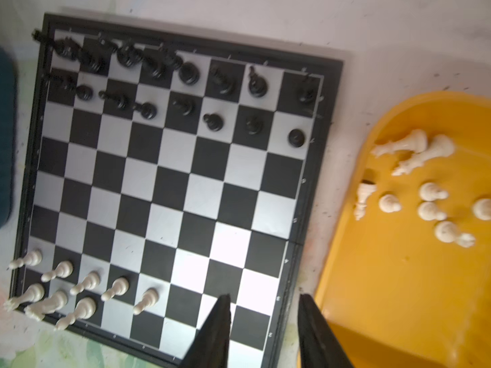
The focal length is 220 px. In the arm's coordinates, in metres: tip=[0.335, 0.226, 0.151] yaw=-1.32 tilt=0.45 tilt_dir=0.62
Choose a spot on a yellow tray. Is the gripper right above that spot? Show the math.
Yellow tray: pixel (437, 296)
Going straight down, the gripper lands at: (283, 228)
Offset right in the picture ≈ 0.143 m
Offset up in the picture ≈ -0.060 m
Picture right, in the arm's axes = (cos(yaw), sin(yaw)) = (cos(-1.32), sin(-1.32)) = (0.248, -0.969)
Picture up, in the arm's axes = (-sin(yaw), cos(yaw)) = (0.969, 0.248)
Move = offset right × picture right + offset up × picture up = 0.143 × (0.248, -0.969) + (-0.060) × (0.969, 0.248) = (-0.023, -0.153) m
Target = tip + move = (0.335, 0.226) + (-0.023, -0.153) = (0.312, 0.073) m
Distance to move = √((-0.023)² + (-0.153)²) = 0.155 m
Lined up (within 0.02 m)? 0.155 ≥ 0.02, so no
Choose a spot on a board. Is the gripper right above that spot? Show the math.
Board: pixel (175, 180)
Going straight down, the gripper lands at: (283, 228)
Offset right in the picture ≈ -0.108 m
Offset up in the picture ≈ 0.041 m
Picture right, in the arm's axes = (cos(yaw), sin(yaw)) = (cos(-1.32), sin(-1.32)) = (0.248, -0.969)
Picture up, in the arm's axes = (-sin(yaw), cos(yaw)) = (0.969, 0.248)
Move = offset right × picture right + offset up × picture up = -0.108 × (0.248, -0.969) + 0.041 × (0.969, 0.248) = (0.013, 0.115) m
Target = tip + move = (0.335, 0.226) + (0.013, 0.115) = (0.348, 0.341) m
Distance to move = √(0.013² + 0.115²) = 0.116 m
Lined up (within 0.02 m)? 0.116 ≥ 0.02, so no
